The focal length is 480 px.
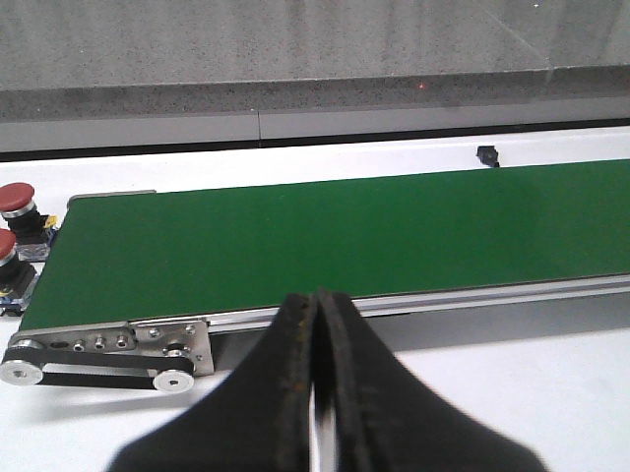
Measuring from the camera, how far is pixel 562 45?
671 mm

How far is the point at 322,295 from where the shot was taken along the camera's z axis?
117 mm

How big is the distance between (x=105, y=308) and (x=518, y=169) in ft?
1.298

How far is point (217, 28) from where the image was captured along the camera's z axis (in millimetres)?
718

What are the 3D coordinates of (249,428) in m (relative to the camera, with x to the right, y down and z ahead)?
(-0.009, 0.028, 0.063)

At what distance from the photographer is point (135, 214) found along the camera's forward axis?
1.407 feet

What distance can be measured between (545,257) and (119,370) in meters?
0.339

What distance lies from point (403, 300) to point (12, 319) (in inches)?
13.34

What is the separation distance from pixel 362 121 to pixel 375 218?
9.85 inches

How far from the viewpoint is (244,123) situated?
62.5 cm

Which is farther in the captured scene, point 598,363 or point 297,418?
point 598,363

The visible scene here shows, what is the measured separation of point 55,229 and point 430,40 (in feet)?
1.752

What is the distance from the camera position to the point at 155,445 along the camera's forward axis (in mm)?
58

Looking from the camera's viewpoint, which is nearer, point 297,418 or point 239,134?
point 297,418

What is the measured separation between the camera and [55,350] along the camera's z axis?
12.78 inches

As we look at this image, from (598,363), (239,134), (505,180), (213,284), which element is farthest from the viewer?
(239,134)

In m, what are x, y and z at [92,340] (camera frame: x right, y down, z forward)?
(-0.155, 0.088, 0.337)

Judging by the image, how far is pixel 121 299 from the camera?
13.98 inches

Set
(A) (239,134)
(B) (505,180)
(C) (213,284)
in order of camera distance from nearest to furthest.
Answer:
(C) (213,284), (B) (505,180), (A) (239,134)

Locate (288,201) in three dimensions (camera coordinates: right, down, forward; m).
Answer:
(-0.025, -0.012, 0.446)

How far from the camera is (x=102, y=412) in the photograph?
1.185 feet

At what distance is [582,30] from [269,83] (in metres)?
0.482
